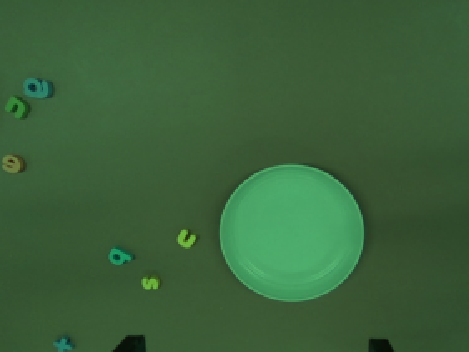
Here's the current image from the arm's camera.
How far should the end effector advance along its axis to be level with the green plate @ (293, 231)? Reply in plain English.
About 0.380 m.
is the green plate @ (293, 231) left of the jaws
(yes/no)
No.
